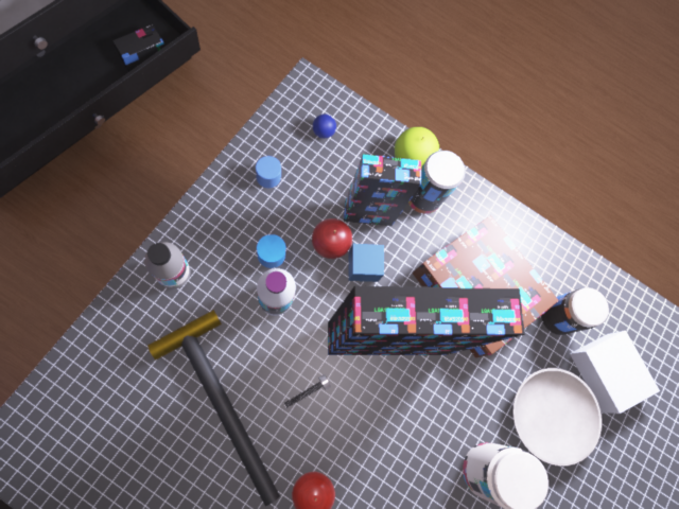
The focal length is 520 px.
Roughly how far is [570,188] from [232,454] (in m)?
1.464

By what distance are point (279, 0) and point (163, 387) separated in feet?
4.939

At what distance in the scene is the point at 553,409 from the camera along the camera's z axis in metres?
0.846

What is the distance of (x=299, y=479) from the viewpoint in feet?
2.424

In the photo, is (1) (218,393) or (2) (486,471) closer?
(2) (486,471)

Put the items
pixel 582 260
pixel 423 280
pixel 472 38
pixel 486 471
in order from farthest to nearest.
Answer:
pixel 472 38
pixel 582 260
pixel 423 280
pixel 486 471

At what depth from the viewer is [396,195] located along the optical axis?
2.527 ft

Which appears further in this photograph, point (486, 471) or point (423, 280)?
point (423, 280)

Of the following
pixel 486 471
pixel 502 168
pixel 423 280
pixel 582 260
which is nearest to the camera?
pixel 486 471

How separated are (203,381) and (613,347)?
656 millimetres

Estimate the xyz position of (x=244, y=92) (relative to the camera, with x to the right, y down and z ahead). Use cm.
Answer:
(-31.3, -53.3, 169.8)

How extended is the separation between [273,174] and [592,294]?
1.786 ft

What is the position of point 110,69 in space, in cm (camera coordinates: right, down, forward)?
(-67.9, -55.0, 153.3)

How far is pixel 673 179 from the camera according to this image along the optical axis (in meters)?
1.821

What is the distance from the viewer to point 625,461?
0.842 metres

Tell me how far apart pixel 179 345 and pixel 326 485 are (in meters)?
0.298

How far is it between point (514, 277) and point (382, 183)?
27.8cm

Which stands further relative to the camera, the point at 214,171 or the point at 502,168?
the point at 502,168

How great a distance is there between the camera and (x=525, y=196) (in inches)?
67.99

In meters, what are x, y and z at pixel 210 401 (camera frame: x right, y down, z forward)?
(-0.193, 0.220, 0.773)

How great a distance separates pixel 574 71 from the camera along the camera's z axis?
6.215ft

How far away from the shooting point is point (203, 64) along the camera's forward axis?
67.22 inches

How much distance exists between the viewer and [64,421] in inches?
29.65
